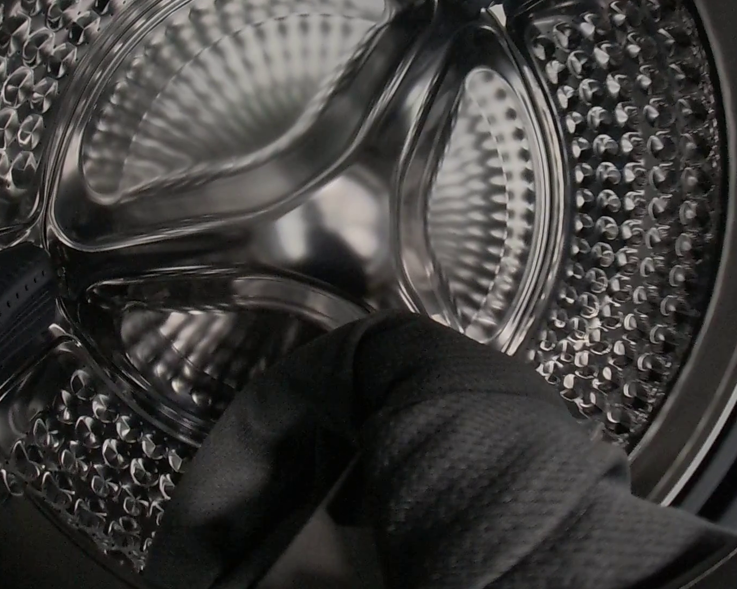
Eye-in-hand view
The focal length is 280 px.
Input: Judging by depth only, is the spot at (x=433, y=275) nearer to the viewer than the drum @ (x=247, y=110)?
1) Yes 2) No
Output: 2
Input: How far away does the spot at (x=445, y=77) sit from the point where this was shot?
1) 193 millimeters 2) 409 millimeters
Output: 1
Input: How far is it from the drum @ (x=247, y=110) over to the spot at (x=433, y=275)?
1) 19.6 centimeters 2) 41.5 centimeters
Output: 1
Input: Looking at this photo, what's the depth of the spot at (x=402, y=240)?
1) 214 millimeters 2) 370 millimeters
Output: 1
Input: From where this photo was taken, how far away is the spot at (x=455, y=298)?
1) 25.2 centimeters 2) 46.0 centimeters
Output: 1
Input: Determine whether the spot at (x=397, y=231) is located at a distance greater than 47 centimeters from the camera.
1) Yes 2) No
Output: 2
